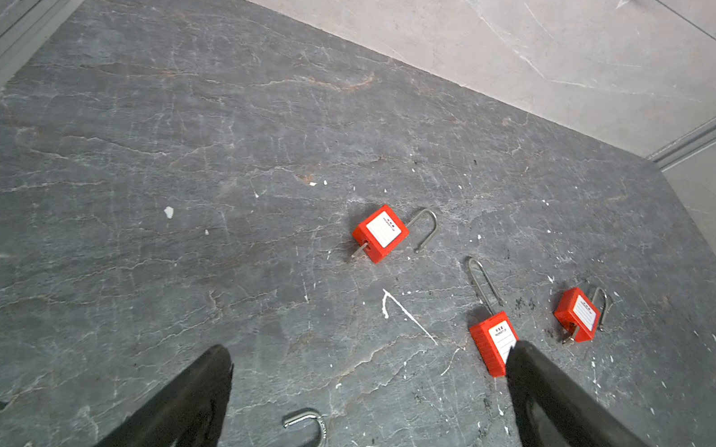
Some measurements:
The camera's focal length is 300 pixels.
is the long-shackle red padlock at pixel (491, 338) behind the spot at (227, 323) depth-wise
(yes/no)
Yes.
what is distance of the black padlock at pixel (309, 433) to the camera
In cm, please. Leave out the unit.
23.5
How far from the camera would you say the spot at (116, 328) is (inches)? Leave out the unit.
8.7
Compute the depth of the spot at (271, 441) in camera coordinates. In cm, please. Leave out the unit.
22.5
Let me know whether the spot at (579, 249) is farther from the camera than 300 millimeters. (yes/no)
Yes.
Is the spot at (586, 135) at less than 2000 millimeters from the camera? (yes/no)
Yes.
